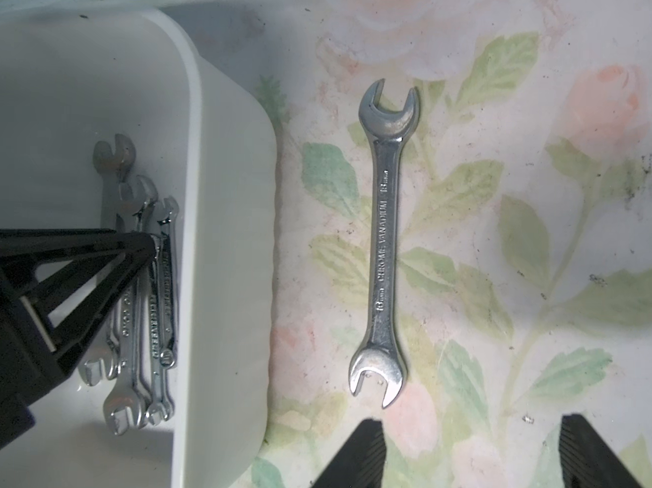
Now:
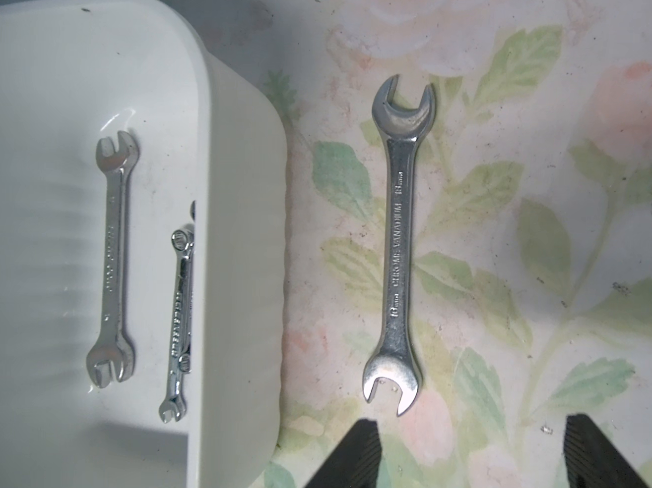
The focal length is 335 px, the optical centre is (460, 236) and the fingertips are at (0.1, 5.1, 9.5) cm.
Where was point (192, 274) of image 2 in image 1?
[183, 274]
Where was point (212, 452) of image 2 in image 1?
[198, 449]
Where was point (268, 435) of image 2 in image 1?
[255, 430]
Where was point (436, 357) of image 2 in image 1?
[420, 350]
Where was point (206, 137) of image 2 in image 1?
[196, 136]
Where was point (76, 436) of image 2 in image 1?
[65, 437]
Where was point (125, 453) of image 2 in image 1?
[112, 453]
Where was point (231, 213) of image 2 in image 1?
[220, 209]
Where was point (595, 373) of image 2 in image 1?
[573, 363]
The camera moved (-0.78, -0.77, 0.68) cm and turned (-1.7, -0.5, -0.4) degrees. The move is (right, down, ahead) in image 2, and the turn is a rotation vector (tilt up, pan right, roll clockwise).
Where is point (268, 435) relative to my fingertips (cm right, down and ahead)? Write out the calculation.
Match in image 1: (255, 430)
Lens distortion: small
Without the rotation = (255, 430) rotated by (1.7, 0.5, 0.4) degrees = (261, 415)
Parallax in y = 415 - 435 = -20 px
Pixels from centre = 415 - 236 = 179 px
Depth = (focal length * move down - pixels from centre * move ahead) / parallax = (335 * (-0.77) - 179 * 0.68) / (-20) = (-257.95 - 121.72) / (-20) = -379.67 / (-20) = 19.0 cm
Right of the camera ~ -10.9 cm
Down from the camera ~ 10.5 cm
Offset = (right, down, depth) - fingertips = (-10.9, 10.5, 19.0) - (0.1, 5.1, 9.5) = (-11.0, 5.4, 9.5) cm
Would closing now pinch that exact spot? no
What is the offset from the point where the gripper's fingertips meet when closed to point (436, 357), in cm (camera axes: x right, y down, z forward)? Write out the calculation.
Match in image 1: (420, 350)
Lens distortion: small
Without the rotation = (420, 350) rotated by (1.7, 0.5, 0.4) degrees = (423, 339)
Parallax in y = 339 - 357 = -18 px
Pixels from centre = 339 - 236 = 103 px
Depth = (focal length * move down - pixels from centre * move ahead) / parallax = (335 * (-0.77) - 103 * 0.68) / (-18) = (-257.95 - 70.04) / (-18) = -327.99 / (-18) = 18.2 cm
Right of the camera ~ -1.3 cm
Down from the camera ~ 6.2 cm
Offset = (right, down, depth) - fingertips = (-1.3, 6.2, 18.2) - (0.1, 5.1, 9.5) = (-1.4, 1.1, 8.7) cm
Would closing now pinch that exact spot? no
